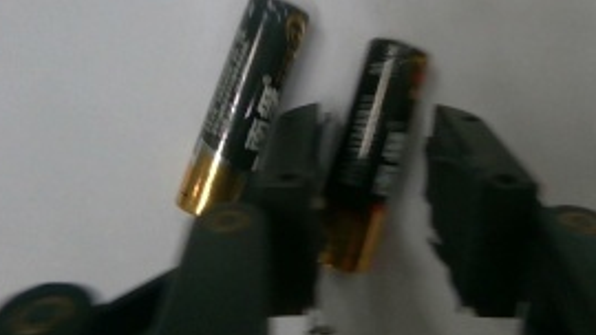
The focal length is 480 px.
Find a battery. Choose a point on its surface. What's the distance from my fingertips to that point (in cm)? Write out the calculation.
Where the fingertips would meet: at (366, 148), depth ≈ 11.2 cm
Battery: at (274, 20), depth ≈ 10.2 cm
Forward = object depth - fingertip depth = 10.2 - 11.2 = -1.0 cm
Right of the fingertips ≈ -2.0 cm
Down from the fingertips ≈ -2.8 cm
Straight-line distance = √(forward² + right² + down²) = √((-1.0)² + (-2.0)² + (-2.8)²) = 3.6 cm
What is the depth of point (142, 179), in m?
0.11
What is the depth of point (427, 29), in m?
0.11
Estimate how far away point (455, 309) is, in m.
0.11
